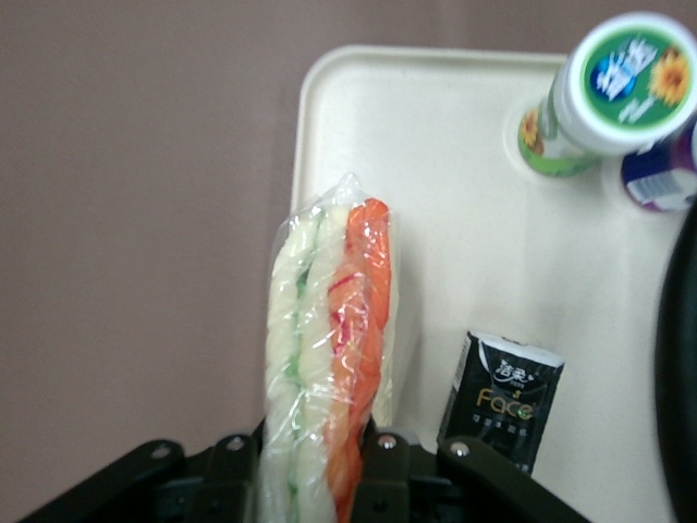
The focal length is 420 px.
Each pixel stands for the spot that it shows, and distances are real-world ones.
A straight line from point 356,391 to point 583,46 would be 170 millimetres long.
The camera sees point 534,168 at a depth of 254 millimetres.
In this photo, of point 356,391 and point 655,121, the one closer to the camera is point 356,391.
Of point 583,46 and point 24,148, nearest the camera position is point 583,46.
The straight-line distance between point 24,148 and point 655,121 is 376 millimetres.
